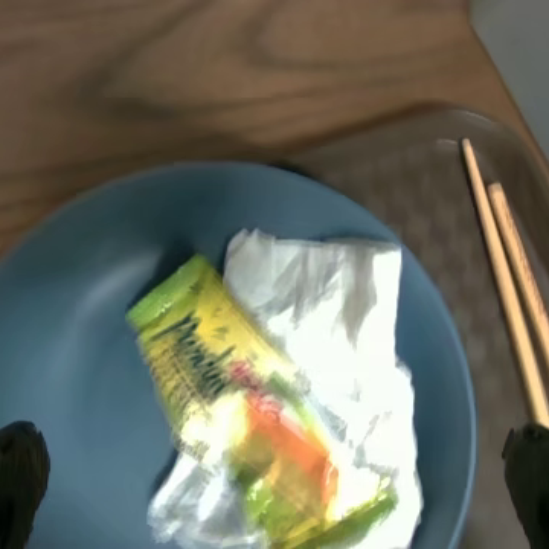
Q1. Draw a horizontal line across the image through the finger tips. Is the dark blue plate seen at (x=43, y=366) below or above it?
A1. above

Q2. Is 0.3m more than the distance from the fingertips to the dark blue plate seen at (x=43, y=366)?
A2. yes

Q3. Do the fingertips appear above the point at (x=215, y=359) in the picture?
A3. no

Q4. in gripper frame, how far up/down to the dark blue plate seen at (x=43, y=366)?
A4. down: 0.053m

